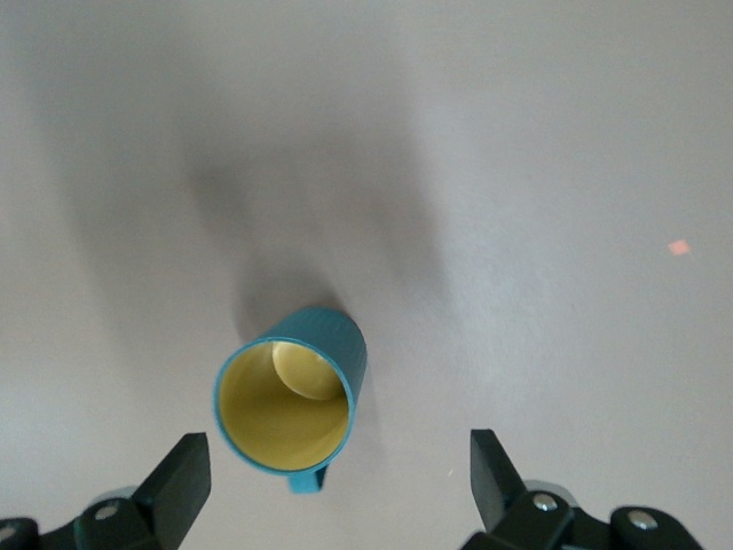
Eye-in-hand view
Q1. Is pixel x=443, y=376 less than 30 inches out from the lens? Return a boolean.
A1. true

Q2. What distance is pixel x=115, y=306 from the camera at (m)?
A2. about 0.340 metres

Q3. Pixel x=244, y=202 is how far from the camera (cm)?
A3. about 31.7 centimetres

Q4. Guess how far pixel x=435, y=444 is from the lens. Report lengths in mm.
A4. about 325 millimetres

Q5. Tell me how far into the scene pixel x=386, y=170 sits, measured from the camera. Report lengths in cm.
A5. about 30.4 centimetres

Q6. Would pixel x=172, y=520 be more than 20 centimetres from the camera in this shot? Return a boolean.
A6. false

